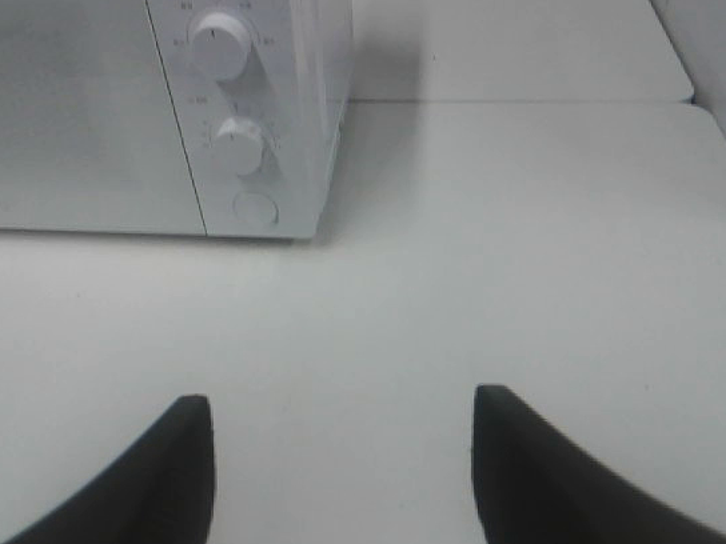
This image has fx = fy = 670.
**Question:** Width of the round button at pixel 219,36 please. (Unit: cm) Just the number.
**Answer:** 3.7

